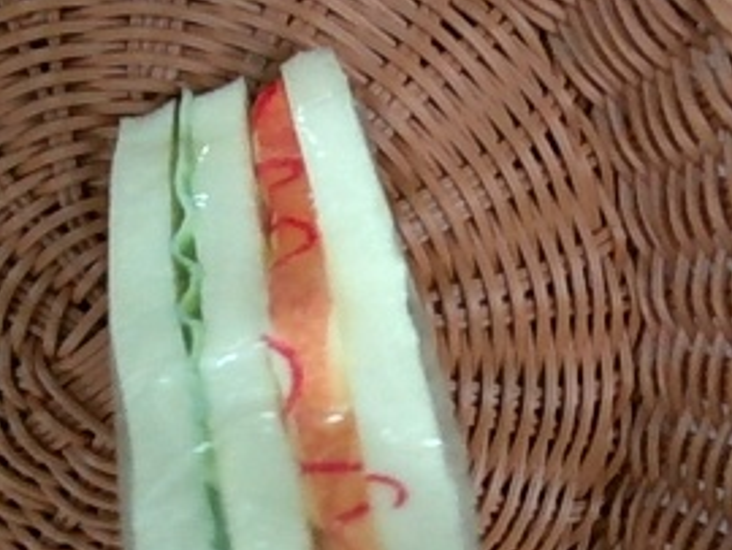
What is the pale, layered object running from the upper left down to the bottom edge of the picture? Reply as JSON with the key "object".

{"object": "sandwich"}

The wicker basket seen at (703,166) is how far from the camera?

0.207 m.

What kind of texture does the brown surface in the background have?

Woven, like wicker

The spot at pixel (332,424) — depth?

0.164 m.

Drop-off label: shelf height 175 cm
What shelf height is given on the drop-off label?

175 cm

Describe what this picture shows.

A plastic-wrapped sandwich with white bread and green and orange-red fillings lies in a brown wicker basket.

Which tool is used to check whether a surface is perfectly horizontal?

A spirit level

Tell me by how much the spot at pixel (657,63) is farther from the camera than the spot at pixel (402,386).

0.037 m.

